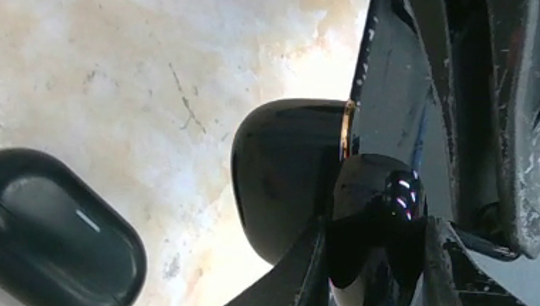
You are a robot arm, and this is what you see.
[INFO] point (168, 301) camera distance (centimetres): 25.1
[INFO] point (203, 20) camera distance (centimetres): 28.2
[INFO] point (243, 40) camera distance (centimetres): 29.7
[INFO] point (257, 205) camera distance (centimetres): 14.8
